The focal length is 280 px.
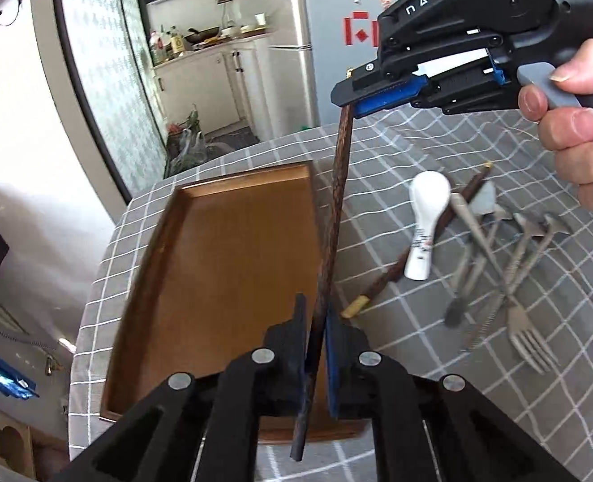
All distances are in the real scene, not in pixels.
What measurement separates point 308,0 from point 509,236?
31.58 inches

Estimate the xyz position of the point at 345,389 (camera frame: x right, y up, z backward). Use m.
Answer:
(0.014, -0.044, -0.072)

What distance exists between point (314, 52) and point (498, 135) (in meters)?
0.620

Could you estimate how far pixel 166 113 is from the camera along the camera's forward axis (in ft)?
5.546

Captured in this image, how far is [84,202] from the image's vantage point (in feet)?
1.697

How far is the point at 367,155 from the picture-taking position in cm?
34.4

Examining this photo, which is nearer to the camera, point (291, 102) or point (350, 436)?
point (350, 436)

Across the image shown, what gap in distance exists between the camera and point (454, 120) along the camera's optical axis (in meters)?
0.357

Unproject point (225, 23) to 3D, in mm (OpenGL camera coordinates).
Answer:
(-634, 1817, -1730)

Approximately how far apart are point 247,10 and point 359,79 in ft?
6.337

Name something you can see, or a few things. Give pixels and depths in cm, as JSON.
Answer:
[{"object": "table", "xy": [407, 152], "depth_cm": 33.6}, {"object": "wooden tray", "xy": [228, 259], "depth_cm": 24.0}]

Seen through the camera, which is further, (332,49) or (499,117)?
(332,49)

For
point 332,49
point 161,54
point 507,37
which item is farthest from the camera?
point 161,54

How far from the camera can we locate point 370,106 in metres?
0.158

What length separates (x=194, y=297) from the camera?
8.51 inches

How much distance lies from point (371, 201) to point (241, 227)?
136 millimetres

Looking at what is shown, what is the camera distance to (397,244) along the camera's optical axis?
0.231 meters

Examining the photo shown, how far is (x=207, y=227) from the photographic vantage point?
278 mm
